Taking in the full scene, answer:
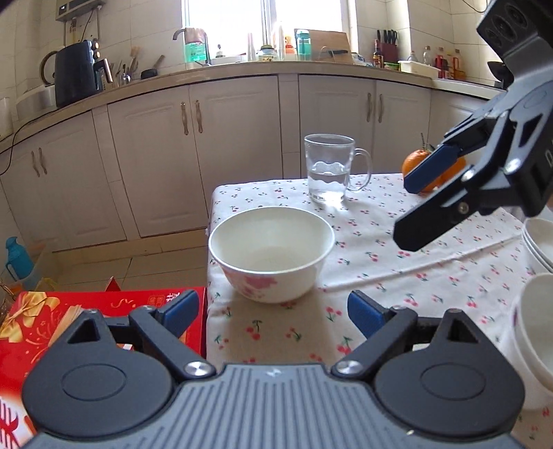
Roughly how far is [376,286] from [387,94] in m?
1.16

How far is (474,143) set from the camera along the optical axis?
0.451ft

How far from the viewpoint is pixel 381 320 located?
0.10 metres

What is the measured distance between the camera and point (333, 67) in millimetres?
911

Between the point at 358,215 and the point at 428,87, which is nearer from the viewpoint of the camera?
the point at 358,215

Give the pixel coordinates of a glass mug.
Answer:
[328, 173]

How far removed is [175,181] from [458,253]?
3.591 feet

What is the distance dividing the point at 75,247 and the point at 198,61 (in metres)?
1.25

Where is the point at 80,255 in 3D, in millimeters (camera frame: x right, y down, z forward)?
(-1091, 130, 1149)

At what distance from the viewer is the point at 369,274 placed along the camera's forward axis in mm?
258

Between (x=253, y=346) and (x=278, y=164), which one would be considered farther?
(x=278, y=164)

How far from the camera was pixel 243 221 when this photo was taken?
26.3cm

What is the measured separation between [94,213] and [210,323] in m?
1.22

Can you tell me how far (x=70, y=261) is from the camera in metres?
1.15

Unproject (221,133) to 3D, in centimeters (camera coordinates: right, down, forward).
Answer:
(-22.3, -42.0, 102.2)

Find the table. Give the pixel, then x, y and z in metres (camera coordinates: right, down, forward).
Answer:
(397, 263), at (0.142, 0.035, 0.270)

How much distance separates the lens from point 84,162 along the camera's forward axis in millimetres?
931

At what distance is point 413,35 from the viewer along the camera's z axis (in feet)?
3.47
